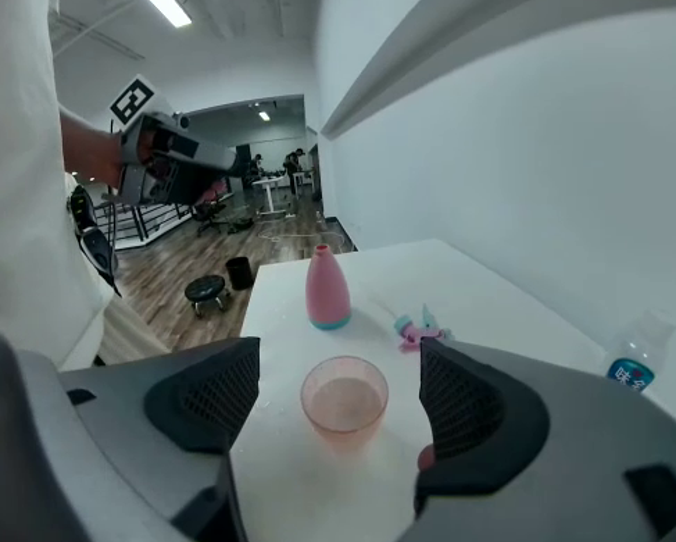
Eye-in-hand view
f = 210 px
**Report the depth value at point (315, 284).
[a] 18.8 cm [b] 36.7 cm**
[b]

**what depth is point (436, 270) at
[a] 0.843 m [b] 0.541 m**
[b]

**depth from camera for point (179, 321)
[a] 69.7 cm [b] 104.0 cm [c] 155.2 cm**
[c]

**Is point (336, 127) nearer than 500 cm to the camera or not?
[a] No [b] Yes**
[b]

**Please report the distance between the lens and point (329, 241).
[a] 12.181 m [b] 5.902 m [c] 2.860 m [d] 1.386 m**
[c]

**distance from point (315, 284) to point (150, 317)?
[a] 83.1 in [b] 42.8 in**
[a]

